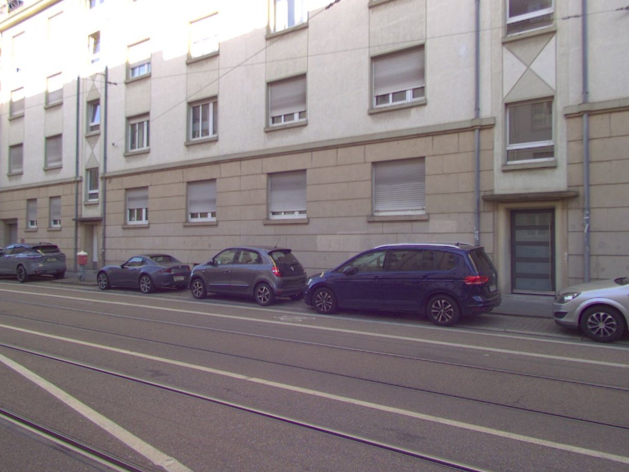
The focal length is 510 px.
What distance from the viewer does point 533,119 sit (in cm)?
1631

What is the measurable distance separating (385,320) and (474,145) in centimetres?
568

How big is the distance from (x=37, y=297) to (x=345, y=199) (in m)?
9.97

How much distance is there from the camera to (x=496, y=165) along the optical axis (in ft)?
45.9

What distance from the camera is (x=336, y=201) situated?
16545 mm

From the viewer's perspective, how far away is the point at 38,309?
11403 mm

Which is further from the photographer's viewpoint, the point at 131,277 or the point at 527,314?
the point at 131,277

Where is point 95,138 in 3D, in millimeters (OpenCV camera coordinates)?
(-10780, -4650, 24045)

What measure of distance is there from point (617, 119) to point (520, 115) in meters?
3.95

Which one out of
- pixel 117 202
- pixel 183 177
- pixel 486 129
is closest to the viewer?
pixel 486 129

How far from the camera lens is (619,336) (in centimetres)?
916

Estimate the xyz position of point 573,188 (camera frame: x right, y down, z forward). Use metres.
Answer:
(6.20, -1.13, 12.98)

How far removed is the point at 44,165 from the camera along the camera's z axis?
2654 cm

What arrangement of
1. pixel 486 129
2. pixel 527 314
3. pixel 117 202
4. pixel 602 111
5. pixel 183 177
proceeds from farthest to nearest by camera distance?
pixel 117 202 → pixel 183 177 → pixel 486 129 → pixel 602 111 → pixel 527 314

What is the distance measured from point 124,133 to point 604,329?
2019 cm

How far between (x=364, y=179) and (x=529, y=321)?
6.64 meters

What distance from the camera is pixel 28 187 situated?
88.9 feet

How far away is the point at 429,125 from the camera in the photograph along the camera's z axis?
14.9m

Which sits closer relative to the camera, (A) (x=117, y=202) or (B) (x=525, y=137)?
(B) (x=525, y=137)

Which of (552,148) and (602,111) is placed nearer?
(602,111)

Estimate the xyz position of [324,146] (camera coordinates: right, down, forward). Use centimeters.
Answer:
(30, -284, 1668)

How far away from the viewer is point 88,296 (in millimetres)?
15431

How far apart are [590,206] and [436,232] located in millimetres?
3723
